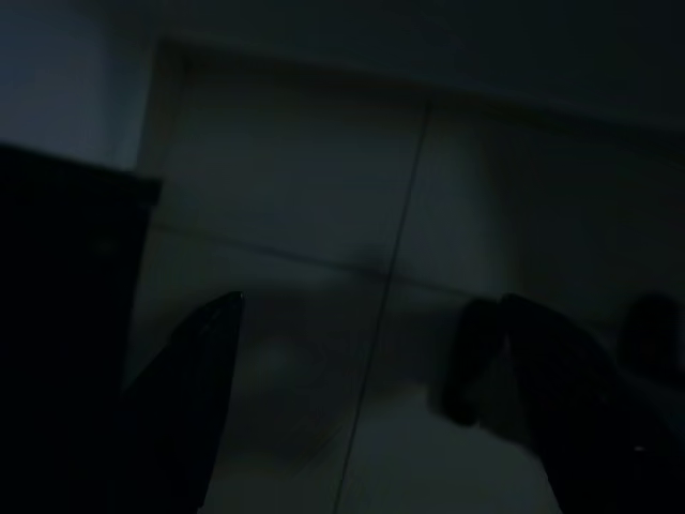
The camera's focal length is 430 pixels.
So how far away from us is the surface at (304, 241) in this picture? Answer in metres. ~0.632m
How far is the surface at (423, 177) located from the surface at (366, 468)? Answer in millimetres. ~437mm
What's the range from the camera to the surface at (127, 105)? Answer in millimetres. ~530mm
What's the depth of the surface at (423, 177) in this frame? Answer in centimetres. ~61.5cm
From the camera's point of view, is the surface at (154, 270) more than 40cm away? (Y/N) Y
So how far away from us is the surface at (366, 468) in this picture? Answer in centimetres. ~63.7cm
